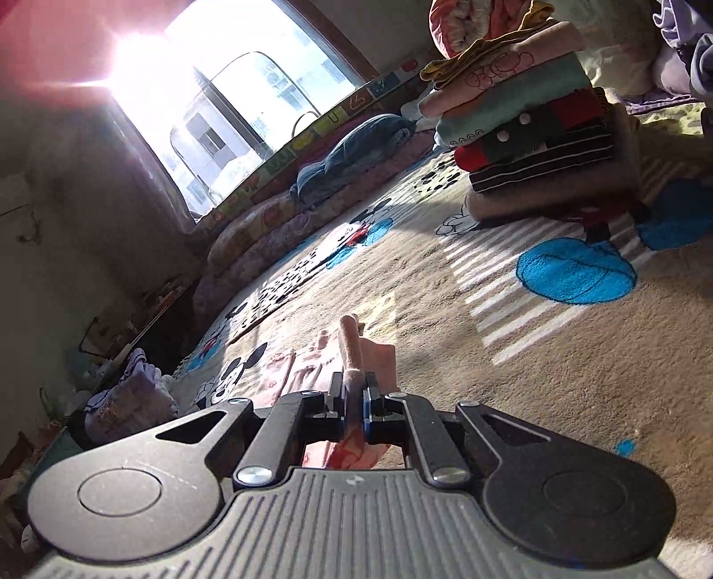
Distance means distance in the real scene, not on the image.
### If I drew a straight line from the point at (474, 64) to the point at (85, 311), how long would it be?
About 2357 millimeters.

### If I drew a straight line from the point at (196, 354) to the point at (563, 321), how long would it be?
About 1115 millimeters.

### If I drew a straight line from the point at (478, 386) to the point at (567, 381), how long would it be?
About 66 millimeters.

